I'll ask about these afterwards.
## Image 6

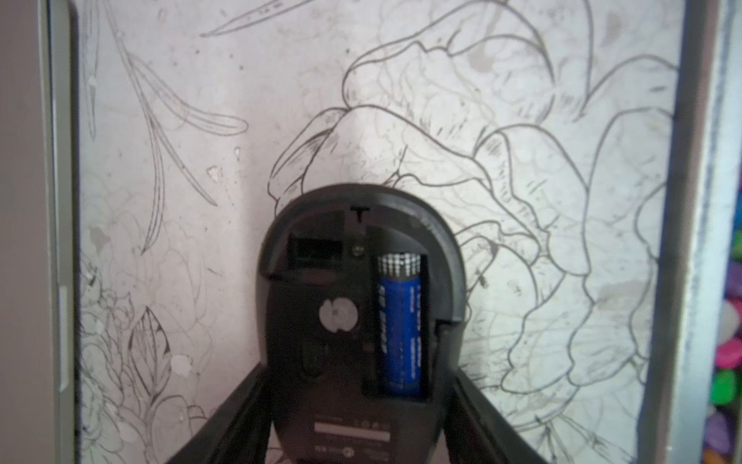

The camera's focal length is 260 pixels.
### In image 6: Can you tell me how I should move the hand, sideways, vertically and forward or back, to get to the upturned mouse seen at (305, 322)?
1.4 centimetres left / 3.6 centimetres up / 1.2 centimetres back

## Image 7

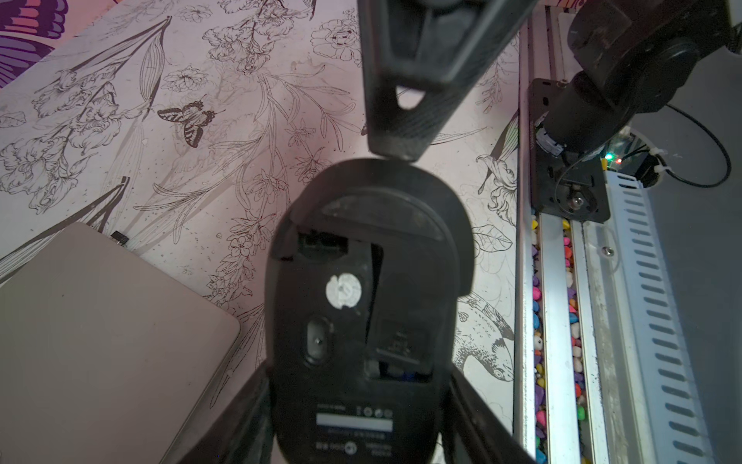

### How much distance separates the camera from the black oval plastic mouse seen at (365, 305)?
7.3 centimetres

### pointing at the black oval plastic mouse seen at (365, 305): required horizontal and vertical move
0.2 centimetres right / 3.7 centimetres up

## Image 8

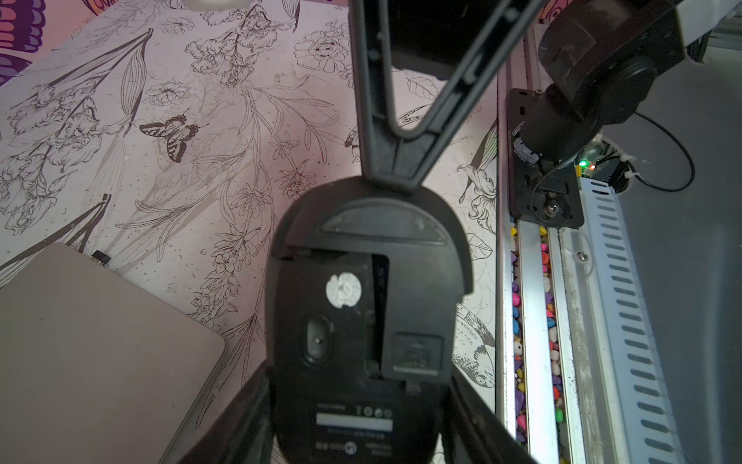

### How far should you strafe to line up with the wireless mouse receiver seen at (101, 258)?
24.6 centimetres left

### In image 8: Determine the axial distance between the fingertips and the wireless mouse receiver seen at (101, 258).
14.8 centimetres

